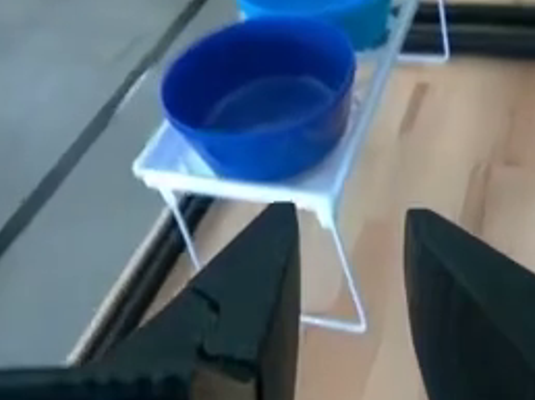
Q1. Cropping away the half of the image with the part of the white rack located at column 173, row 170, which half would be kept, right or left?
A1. right

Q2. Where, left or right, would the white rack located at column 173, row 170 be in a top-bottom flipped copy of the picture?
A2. left

